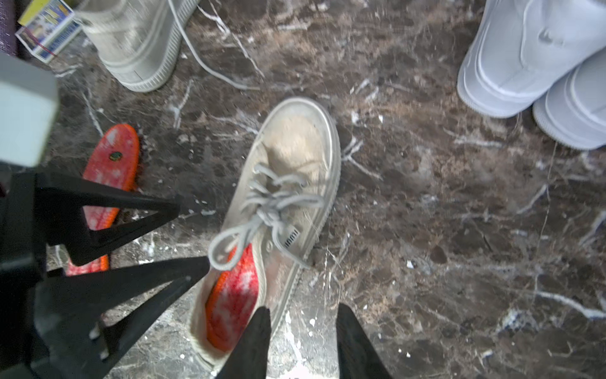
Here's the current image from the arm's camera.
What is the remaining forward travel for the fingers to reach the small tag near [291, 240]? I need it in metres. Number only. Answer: 0.085
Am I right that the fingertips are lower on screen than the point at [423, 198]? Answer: yes
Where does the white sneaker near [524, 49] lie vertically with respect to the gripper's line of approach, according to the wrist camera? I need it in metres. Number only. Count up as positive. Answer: 0.109
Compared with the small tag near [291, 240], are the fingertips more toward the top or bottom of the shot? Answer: bottom
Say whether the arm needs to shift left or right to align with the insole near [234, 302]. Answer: left
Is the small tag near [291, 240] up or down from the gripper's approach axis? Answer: down
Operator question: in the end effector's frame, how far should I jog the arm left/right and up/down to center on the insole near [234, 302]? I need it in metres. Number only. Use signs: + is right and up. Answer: -0.062, -0.084
